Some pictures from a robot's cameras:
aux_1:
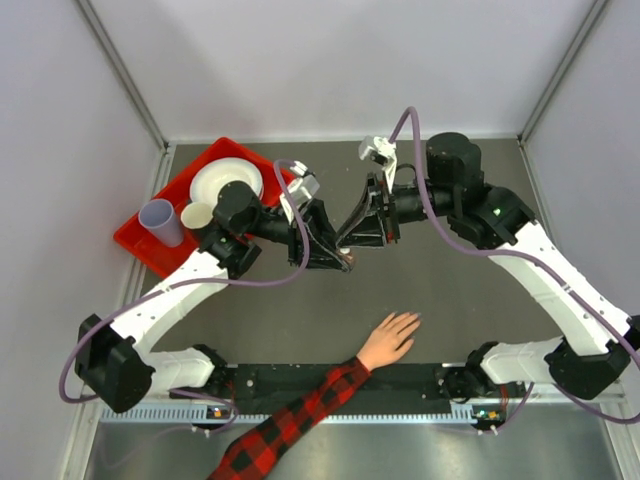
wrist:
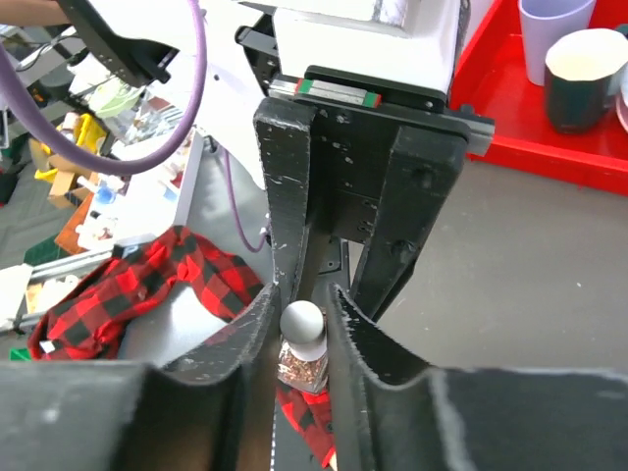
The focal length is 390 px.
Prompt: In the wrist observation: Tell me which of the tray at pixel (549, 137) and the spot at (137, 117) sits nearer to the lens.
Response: the tray at pixel (549, 137)

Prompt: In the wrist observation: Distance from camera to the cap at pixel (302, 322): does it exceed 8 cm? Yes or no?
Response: yes

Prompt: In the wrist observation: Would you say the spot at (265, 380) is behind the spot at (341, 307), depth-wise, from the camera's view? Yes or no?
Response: no

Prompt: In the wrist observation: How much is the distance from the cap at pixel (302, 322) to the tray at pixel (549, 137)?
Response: 56.4 cm

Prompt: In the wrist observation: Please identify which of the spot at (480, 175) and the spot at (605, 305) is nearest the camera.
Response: the spot at (605, 305)

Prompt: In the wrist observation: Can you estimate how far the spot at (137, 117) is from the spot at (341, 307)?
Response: 93.7 cm

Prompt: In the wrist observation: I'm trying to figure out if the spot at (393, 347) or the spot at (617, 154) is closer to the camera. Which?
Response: the spot at (393, 347)

